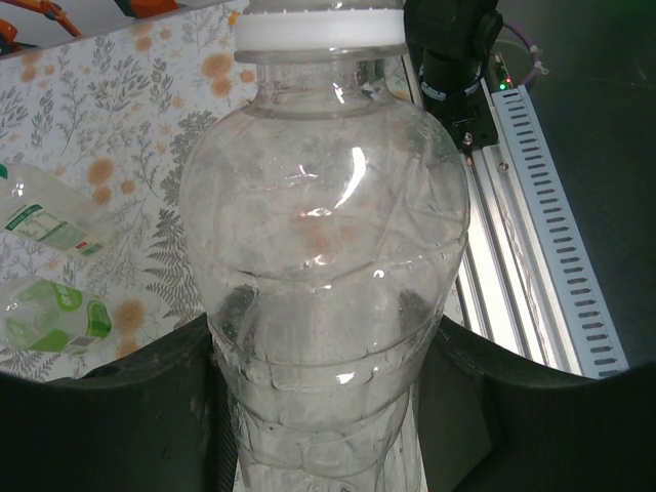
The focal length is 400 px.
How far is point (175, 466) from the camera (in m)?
0.075
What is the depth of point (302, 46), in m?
0.065
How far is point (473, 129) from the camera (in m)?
0.460
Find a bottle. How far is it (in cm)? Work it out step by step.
Position in the image: (46, 212)
Edges: (40, 243), (64, 185)
Apparent size = sqrt((64 - 40)^2 + (243 - 185)^2) = 63 px
Actual size: about 6.7 cm
Distance = focal length * actual size / apparent size = 400 * 6.7 / 63 = 42.5 cm
